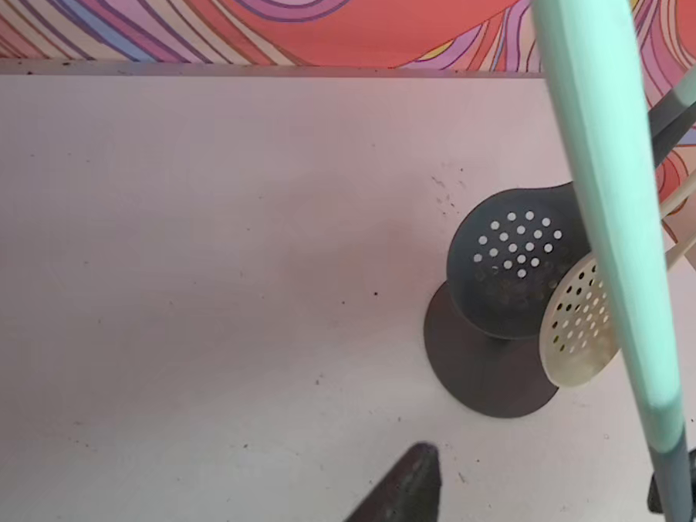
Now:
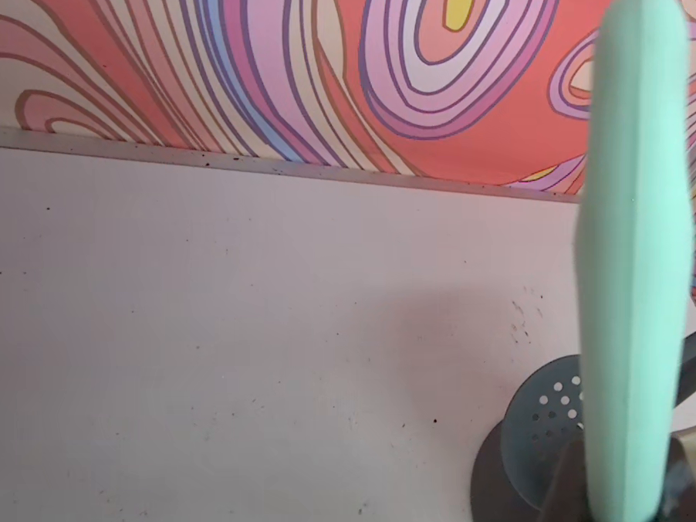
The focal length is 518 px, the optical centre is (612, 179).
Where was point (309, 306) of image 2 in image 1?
[209, 208]
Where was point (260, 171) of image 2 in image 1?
[102, 74]
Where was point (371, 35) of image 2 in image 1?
out of view
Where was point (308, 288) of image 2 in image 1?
[202, 190]
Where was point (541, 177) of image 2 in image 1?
[438, 55]
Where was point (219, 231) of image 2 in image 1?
[72, 142]
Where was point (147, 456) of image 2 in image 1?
[63, 373]
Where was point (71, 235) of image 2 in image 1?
out of view
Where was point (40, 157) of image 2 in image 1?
out of view
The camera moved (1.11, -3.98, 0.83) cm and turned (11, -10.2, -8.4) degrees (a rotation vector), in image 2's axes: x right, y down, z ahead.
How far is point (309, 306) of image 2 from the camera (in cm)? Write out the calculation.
Same point in image 1: (209, 208)
Lens distortion: small, but non-square pixels can throw off triangulation
Estimated depth ≈ 44.4 cm
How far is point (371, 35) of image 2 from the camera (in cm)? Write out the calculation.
Same point in image 1: out of view, so can't triangulate
Estimated depth ≈ 50.2 cm
